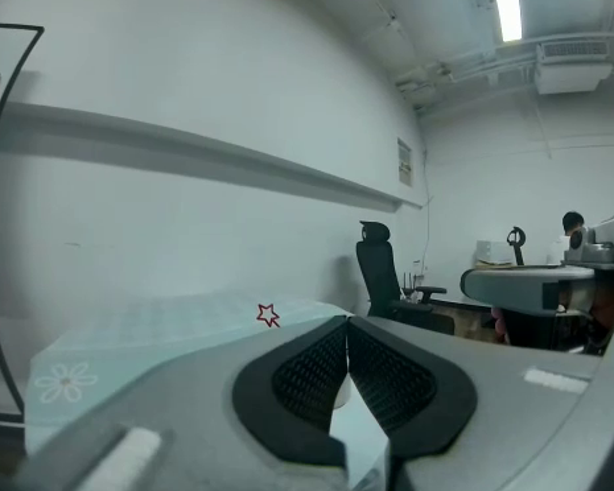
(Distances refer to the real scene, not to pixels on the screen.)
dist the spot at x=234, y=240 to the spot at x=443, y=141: 10.1 ft.
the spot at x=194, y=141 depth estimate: 2.8 ft.
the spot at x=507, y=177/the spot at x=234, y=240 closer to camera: The spot at x=234, y=240.
